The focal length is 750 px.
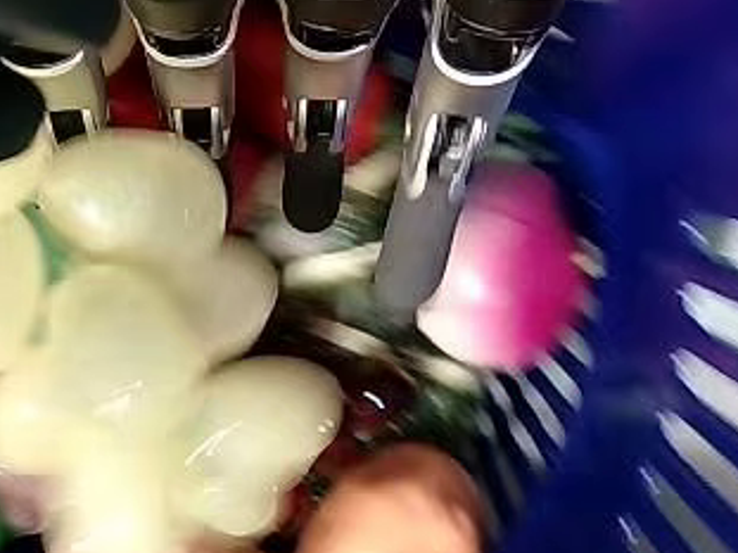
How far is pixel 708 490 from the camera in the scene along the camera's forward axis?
20.6 centimetres

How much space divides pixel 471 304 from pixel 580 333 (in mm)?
38

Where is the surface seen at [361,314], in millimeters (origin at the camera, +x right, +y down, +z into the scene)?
(-4, 15, 315)

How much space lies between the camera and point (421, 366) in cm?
32.0

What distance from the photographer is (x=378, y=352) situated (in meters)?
0.318

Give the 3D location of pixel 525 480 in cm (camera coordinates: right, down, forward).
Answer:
(5.8, 7.7, 29.0)

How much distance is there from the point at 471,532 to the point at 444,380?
0.064m

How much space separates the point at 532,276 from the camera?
0.287 meters

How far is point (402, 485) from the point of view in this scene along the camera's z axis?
0.964 ft

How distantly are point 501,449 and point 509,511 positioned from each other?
26 mm

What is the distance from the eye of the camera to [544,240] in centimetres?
28.6

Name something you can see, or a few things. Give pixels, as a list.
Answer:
- green grapes [126, 326]

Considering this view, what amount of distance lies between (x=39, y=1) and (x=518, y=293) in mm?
246

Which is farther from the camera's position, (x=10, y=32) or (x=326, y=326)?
(x=326, y=326)

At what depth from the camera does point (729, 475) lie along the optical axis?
0.200 meters

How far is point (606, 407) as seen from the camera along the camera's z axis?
0.855 ft
